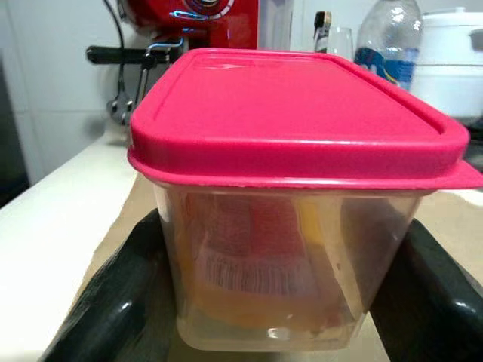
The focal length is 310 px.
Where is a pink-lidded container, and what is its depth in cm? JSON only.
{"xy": [290, 164], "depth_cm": 5.3}
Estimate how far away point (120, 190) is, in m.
0.323
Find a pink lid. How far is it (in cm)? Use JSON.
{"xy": [253, 118], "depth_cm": 6.2}
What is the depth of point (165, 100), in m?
0.071
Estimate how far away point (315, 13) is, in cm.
62.9
